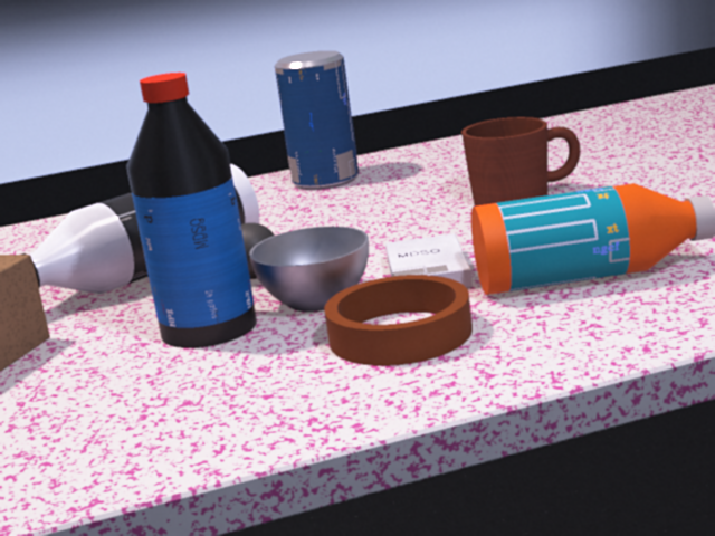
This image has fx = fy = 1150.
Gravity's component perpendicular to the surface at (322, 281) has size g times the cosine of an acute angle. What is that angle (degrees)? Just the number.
73
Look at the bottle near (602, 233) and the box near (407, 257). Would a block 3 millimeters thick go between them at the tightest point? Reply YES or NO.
YES
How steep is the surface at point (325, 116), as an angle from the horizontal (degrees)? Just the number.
90
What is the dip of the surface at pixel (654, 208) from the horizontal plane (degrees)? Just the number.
53
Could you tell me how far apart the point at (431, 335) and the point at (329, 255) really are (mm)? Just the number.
169
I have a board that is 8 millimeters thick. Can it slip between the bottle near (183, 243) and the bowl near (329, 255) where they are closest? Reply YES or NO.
NO
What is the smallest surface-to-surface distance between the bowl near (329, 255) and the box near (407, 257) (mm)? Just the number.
19
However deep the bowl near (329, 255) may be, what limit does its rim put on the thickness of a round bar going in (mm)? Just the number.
80
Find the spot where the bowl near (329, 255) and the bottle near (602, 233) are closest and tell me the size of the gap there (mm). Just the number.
72
